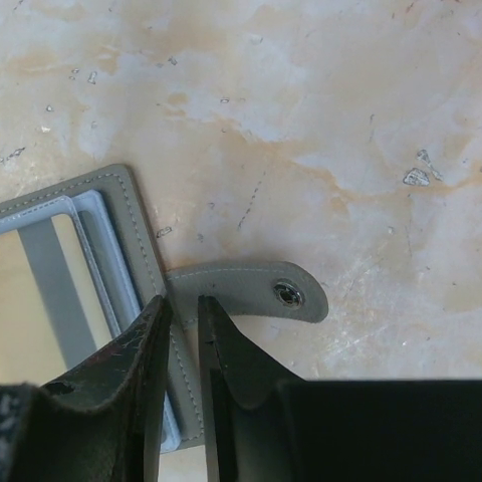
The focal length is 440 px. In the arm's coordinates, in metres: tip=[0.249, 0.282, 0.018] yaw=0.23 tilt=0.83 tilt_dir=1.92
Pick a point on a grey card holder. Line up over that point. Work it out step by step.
Grey card holder: at (271, 288)
Spot straight below the gripper: (185, 302)
Offset right in the picture ≈ 0.029 m
Offset up in the picture ≈ 0.006 m
Picture right, in the arm's axes = (cos(yaw), sin(yaw)) = (cos(0.23), sin(0.23)) = (0.974, 0.228)
Picture up, in the arm's axes = (-sin(yaw), cos(yaw)) = (-0.228, 0.974)
Move = offset right × picture right + offset up × picture up = 0.029 × (0.974, 0.228) + 0.006 × (-0.228, 0.974) = (0.027, 0.012) m
Goal = tip + move = (0.249, 0.282) + (0.027, 0.012) = (0.276, 0.294) m
Length of the move = √(0.027² + 0.012²) = 0.030 m
Already lined up (within 0.02 m)? 0.030 ≥ 0.02, so no
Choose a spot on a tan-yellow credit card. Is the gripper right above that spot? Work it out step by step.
Tan-yellow credit card: at (16, 285)
Spot straight below the gripper: (185, 302)
Offset right in the picture ≈ -0.058 m
Offset up in the picture ≈ 0.005 m
Picture right, in the arm's axes = (cos(yaw), sin(yaw)) = (cos(0.23), sin(0.23)) = (0.974, 0.228)
Picture up, in the arm's axes = (-sin(yaw), cos(yaw)) = (-0.228, 0.974)
Move = offset right × picture right + offset up × picture up = -0.058 × (0.974, 0.228) + 0.005 × (-0.228, 0.974) = (-0.058, -0.008) m
Goal = tip + move = (0.249, 0.282) + (-0.058, -0.008) = (0.191, 0.274) m
Length of the move = √((-0.058)² + (-0.008)²) = 0.059 m
Lined up (within 0.02 m)? 0.059 ≥ 0.02, so no
